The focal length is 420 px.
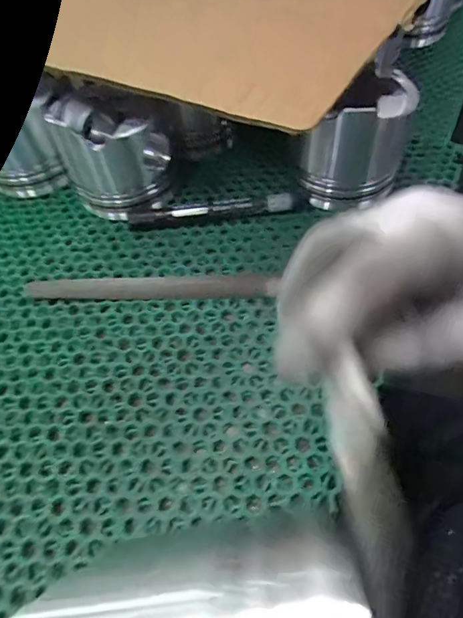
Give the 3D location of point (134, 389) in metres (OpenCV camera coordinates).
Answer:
(-0.063, 0.052, 0.275)

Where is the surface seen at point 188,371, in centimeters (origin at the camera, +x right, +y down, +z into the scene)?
(-2.9, 4.1, 28.1)

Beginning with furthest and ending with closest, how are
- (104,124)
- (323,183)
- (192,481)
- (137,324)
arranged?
(104,124)
(323,183)
(137,324)
(192,481)

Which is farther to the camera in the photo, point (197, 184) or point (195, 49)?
point (195, 49)

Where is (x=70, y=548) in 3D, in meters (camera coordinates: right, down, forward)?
(-0.085, 0.126, 0.225)

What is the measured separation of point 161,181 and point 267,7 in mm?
229

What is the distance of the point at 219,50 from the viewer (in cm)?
46.0

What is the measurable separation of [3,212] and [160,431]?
26.0 cm

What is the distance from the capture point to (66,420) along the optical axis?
0.265 metres

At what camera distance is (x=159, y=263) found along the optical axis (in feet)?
1.097

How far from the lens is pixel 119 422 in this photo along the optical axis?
26.3 centimetres

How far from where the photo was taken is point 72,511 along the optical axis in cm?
23.5

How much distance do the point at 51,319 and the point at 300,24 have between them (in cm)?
39.0

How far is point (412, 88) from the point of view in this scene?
12.20 inches

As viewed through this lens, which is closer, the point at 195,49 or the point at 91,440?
the point at 91,440

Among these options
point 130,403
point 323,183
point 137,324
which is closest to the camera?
point 130,403

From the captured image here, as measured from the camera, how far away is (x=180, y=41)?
0.469 metres

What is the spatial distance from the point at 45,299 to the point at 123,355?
0.082 m

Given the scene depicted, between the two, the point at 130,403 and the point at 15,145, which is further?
the point at 15,145

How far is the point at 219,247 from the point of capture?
1.111 feet

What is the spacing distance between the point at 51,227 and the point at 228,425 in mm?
233

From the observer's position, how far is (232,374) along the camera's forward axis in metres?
0.278

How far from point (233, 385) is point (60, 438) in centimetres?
11.0
